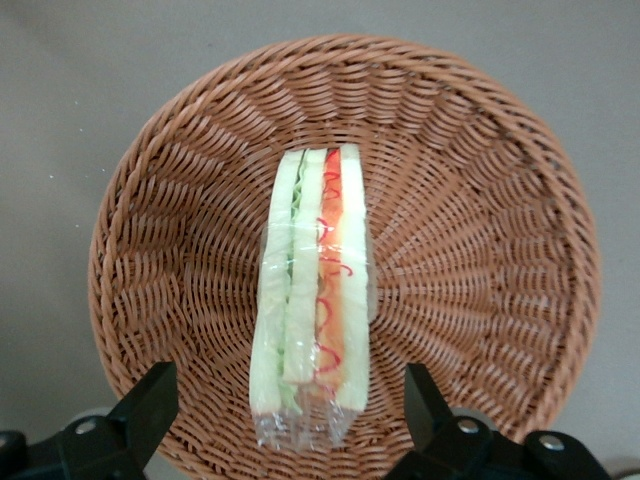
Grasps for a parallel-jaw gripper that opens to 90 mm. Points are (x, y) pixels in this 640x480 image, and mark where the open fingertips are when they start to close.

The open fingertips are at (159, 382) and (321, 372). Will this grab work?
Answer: No

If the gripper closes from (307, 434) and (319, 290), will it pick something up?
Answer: No

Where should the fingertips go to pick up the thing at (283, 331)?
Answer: [[230, 323], [392, 319]]

